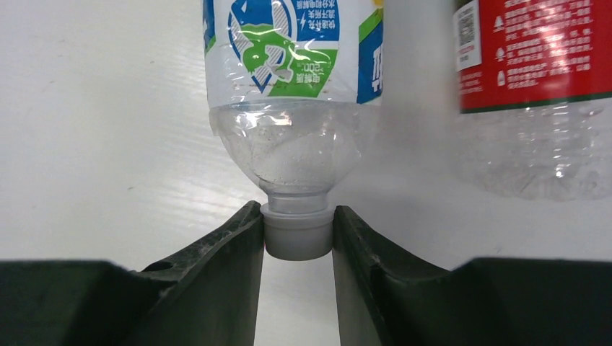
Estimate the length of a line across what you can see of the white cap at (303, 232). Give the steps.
Real size ≈ 2.7 cm
Edges: (264, 231), (331, 234)
Size in pixels = √((331 - 264)² + (234 - 231)²) = 67 px
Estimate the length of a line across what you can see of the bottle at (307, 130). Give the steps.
Real size ≈ 5.8 cm
Edges: (213, 130), (376, 130)
Size in pixels = 376 - 213 = 163 px
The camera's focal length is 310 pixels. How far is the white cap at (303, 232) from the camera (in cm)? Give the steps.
Depth = focal length · real size / size in pixels = 310 · 2.7 / 67 = 12.5 cm
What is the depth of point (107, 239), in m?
0.203
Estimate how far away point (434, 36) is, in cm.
16.2
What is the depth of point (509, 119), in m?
0.115
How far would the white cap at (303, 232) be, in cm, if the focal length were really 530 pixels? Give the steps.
Depth = focal length · real size / size in pixels = 530 · 2.7 / 67 = 21.4 cm
